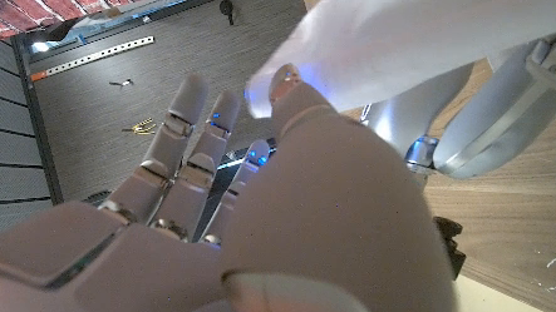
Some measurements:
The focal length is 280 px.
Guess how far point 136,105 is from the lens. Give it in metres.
1.795 metres
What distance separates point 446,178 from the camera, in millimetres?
370 millimetres
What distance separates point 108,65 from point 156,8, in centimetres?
48.2 centimetres
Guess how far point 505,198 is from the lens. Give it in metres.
0.298 metres
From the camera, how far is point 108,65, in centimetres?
179.4 centimetres
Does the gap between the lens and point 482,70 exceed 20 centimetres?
yes
